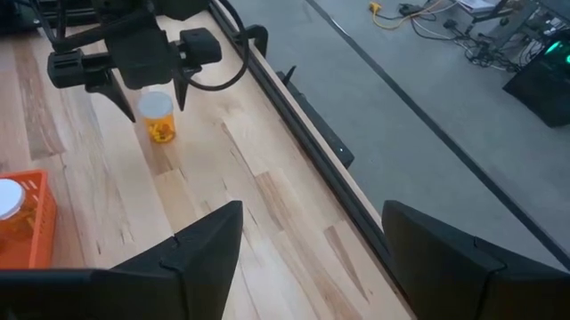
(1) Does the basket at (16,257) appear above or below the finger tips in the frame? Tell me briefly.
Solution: In the frame, the basket at (16,257) is below the finger tips.
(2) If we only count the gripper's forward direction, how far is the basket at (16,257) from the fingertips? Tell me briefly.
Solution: That'd be 164 mm.
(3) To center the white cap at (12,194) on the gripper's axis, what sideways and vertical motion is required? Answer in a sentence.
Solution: It's 287 mm left and 77 mm down in the gripper's frame.
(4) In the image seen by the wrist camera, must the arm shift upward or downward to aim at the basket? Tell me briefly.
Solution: Shift down.
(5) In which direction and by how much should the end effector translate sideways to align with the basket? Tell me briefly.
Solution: It's 309 mm left.
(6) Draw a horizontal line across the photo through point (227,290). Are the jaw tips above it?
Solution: Yes.
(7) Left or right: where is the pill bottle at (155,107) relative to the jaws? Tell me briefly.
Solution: The pill bottle at (155,107)? left.
